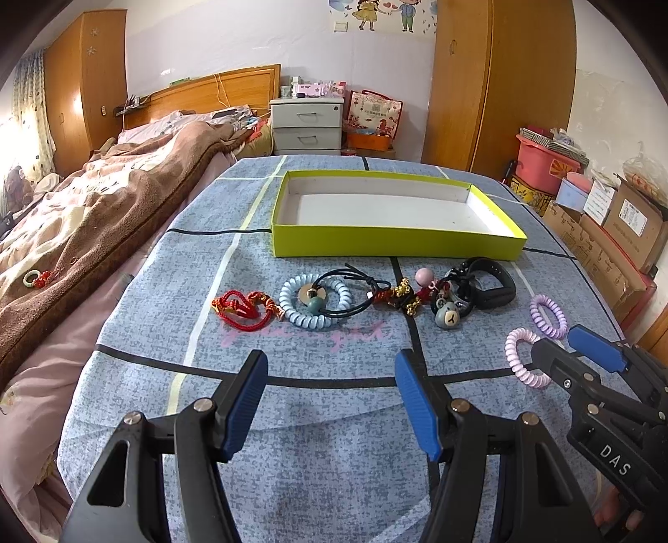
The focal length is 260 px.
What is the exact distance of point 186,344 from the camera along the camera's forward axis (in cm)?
16.0

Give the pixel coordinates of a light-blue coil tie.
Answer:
(318, 322)

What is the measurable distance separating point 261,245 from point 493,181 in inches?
20.39

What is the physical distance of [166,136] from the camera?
948 mm

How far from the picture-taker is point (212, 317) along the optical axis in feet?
0.586

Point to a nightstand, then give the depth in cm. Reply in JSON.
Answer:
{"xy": [307, 125], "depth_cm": 118.8}

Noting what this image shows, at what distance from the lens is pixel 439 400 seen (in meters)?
0.078

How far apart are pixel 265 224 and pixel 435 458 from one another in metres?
0.266

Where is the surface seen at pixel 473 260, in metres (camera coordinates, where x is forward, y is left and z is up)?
(0.217, -0.137, 0.026)

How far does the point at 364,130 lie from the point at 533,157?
3.520ft

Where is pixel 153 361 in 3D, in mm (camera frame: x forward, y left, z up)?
(146, 125, -53)

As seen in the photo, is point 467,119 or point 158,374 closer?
point 158,374

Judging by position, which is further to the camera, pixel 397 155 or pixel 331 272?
pixel 397 155

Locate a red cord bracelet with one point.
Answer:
(241,306)

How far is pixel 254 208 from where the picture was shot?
30.0 cm

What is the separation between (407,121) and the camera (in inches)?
59.25

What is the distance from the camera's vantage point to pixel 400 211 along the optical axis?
0.304m

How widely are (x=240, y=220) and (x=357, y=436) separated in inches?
9.94

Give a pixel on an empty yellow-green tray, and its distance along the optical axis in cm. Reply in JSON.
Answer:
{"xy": [395, 246], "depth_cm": 22.7}

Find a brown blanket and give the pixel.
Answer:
[97,217]

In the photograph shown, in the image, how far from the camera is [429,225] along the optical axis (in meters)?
0.283

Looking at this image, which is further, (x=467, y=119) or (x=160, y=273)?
(x=467, y=119)
